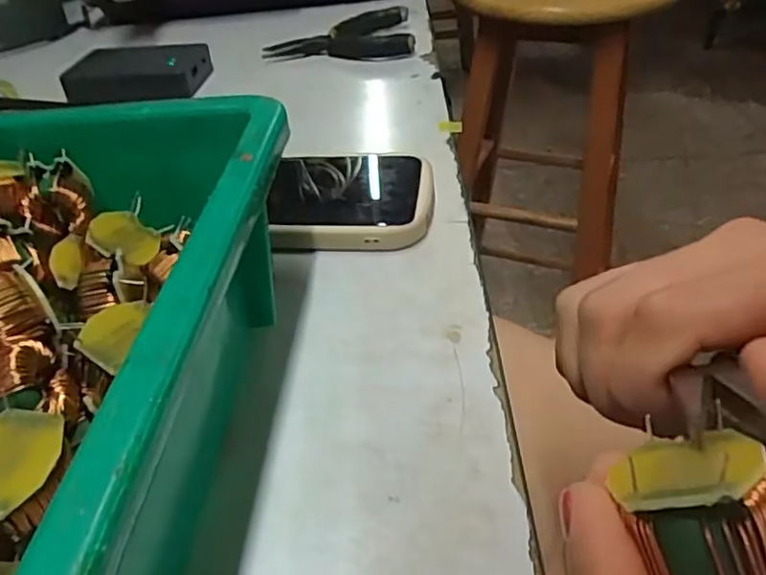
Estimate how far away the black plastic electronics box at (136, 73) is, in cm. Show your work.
Opposite edges: (60, 79), (213, 68)
Physical size across the line of sight ≈ 12.3 cm
Size in pixels = √((213 − 60)² + (79 − 68)²) = 153 px
Focal length ≈ 600 px
Depth = focal length × physical size ÷ size in pixels = 600 × 12.3 ÷ 153 = 48.2 cm
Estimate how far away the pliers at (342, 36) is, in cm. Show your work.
Opposite edges: (267, 58), (407, 33)
Physical size across the line of sight ≈ 12.2 cm
Size in pixels = √((407 − 267)² + (58 − 33)²) = 142 px
Depth = focal length × physical size ÷ size in pixels = 600 × 12.2 ÷ 142 = 51.5 cm
